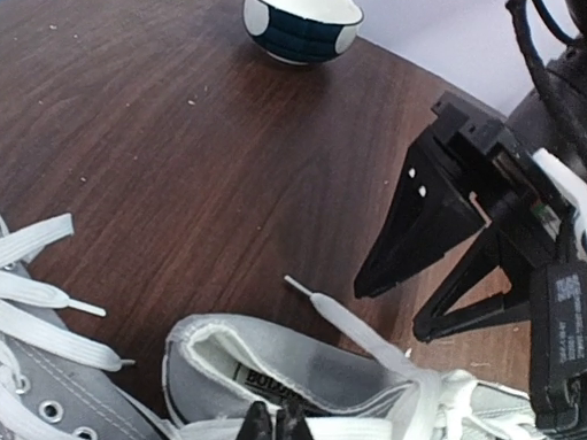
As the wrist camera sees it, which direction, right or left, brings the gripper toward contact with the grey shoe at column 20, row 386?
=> left
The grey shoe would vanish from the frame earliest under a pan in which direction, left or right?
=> right
